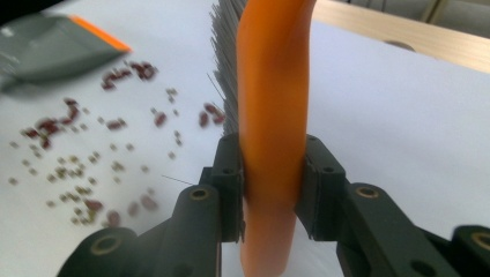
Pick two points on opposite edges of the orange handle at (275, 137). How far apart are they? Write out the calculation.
Actual size ≈ 2.2 cm
Edges: (240, 135), (305, 140)
Size in pixels = √((305 - 240)² + (140 - 135)²) = 65 px
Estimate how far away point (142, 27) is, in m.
0.389
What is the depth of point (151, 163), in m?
0.235
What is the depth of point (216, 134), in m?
0.247
